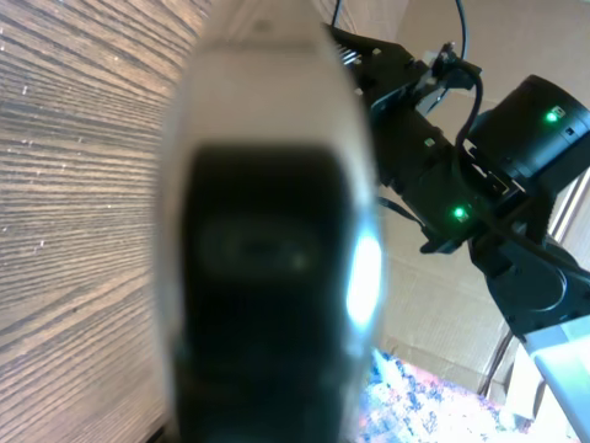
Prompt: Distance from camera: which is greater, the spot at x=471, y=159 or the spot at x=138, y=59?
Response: spot at x=471, y=159

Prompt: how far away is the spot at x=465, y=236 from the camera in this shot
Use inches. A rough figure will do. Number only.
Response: 12

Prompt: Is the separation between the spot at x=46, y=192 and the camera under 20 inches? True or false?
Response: true

